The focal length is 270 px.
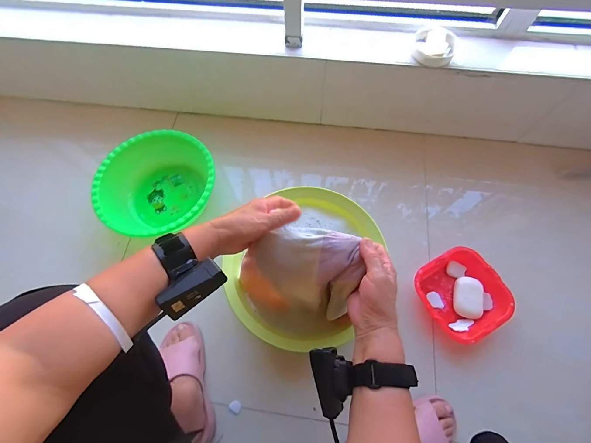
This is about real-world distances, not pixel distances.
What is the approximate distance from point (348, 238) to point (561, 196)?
44.73 inches

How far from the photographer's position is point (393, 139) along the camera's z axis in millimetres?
851

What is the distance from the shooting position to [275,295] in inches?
23.77

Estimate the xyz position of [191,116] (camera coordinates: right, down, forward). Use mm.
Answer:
(-347, -351, 908)

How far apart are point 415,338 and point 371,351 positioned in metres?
0.431

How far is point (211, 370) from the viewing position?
66.0cm

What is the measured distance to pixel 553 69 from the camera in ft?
2.157

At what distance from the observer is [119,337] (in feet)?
0.867

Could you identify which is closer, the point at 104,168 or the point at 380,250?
the point at 380,250

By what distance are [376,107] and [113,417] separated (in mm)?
883

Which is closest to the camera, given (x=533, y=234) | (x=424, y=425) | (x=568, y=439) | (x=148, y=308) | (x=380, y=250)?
(x=148, y=308)

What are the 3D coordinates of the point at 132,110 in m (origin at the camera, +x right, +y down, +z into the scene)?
(-0.570, -0.388, 0.950)

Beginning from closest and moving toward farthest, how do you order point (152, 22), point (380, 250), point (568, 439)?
point (380, 250), point (568, 439), point (152, 22)

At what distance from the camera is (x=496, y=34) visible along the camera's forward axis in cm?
68.1

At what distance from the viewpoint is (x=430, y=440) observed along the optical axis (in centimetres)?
54.0

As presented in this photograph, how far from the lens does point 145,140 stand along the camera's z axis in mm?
755

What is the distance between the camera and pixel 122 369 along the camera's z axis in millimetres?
352

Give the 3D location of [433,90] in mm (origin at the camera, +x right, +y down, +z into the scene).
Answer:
(369, -352, 728)

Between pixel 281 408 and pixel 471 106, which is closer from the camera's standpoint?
pixel 281 408

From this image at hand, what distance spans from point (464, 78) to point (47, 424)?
0.931 meters

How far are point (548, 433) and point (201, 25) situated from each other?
1472 millimetres

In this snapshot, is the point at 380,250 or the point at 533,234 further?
the point at 533,234

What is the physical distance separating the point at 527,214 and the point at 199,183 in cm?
134.5
